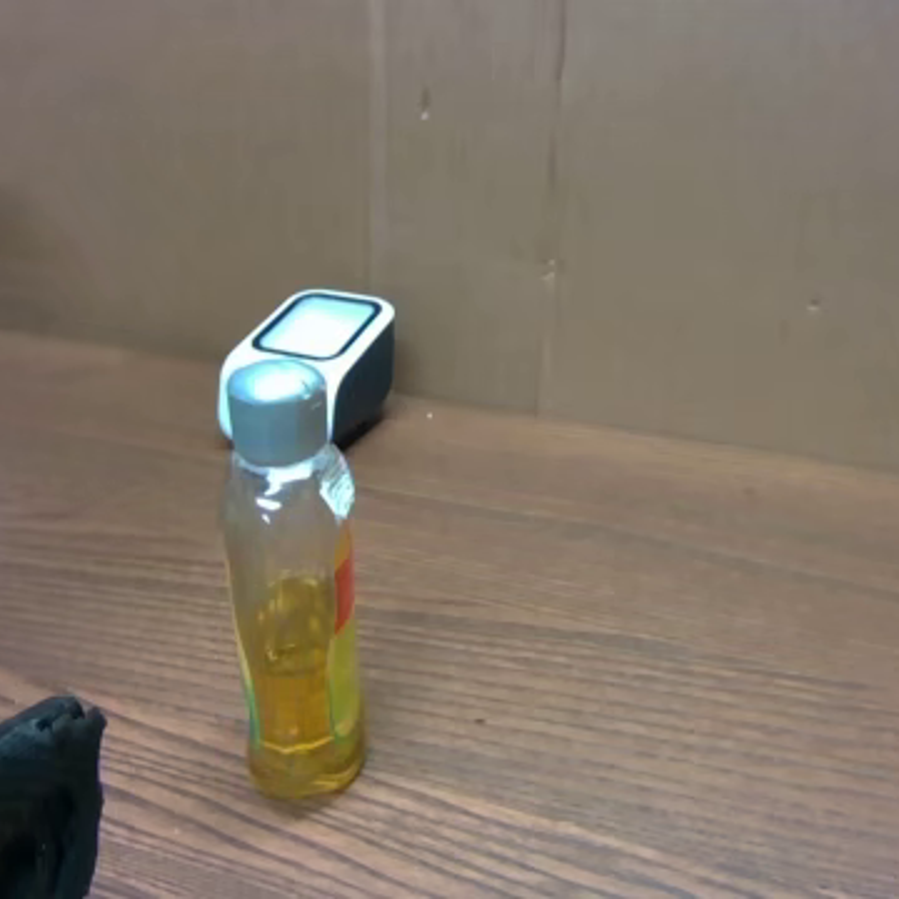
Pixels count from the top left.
If the gripper visits the silver cap at (275, 388) and then comes home, is the outward part of the trip rightward as seen from the wrist camera?
no
Should someone behind the camera, looking the same way, grab the bottle at (288, 488) with their right or left hand to avoid reaching across their body?
left
If the right side of the image is trimmed away right up to the gripper, is the silver cap at (275, 388) removed?
no
Would pushing the bottle at (288, 488) toward the gripper mean moving it rightward in the camera's view?
yes
